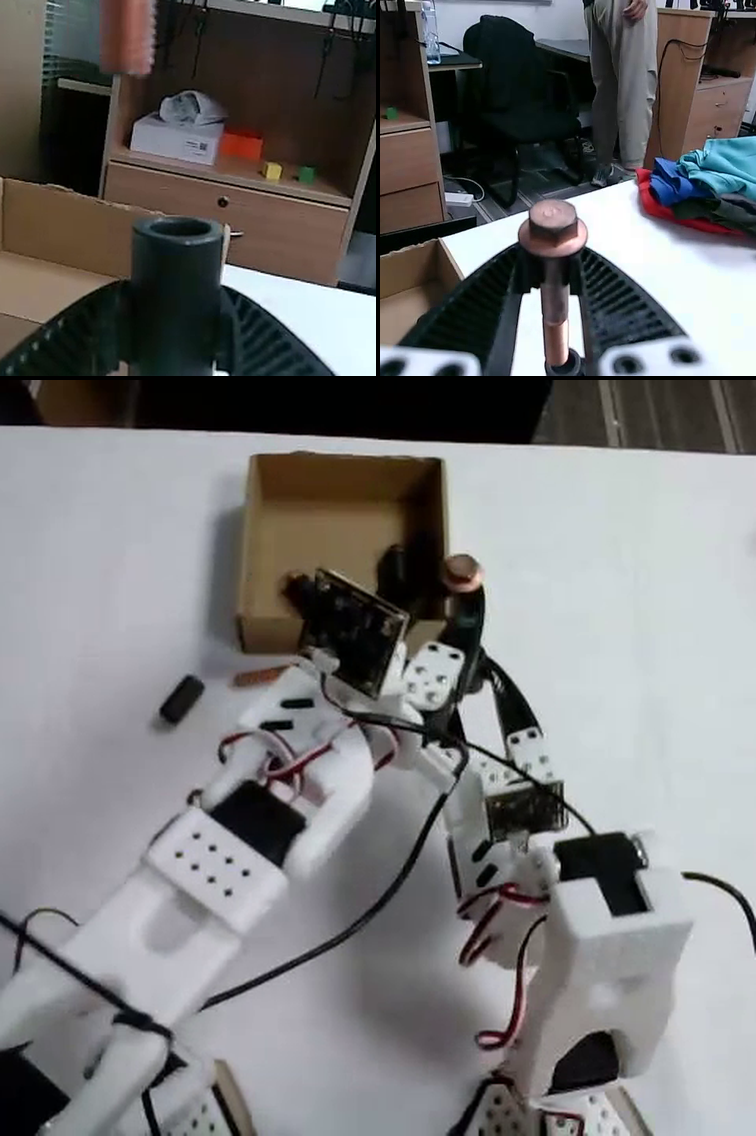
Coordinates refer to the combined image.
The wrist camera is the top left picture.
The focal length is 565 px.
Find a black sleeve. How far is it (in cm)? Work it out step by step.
Pixel: (176, 304)
Edge pixels: (133, 308), (220, 312)
Span in the image = sqrt((220 - 133)**2 + (312 - 308)**2) = 87 px
Real span ~ 1.9 cm
Depth = focal length * real span / span in the image = 565 * 1.9 / 87 = 12.3 cm
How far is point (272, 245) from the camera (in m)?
1.191
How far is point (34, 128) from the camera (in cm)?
154.9
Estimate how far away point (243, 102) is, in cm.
141.1
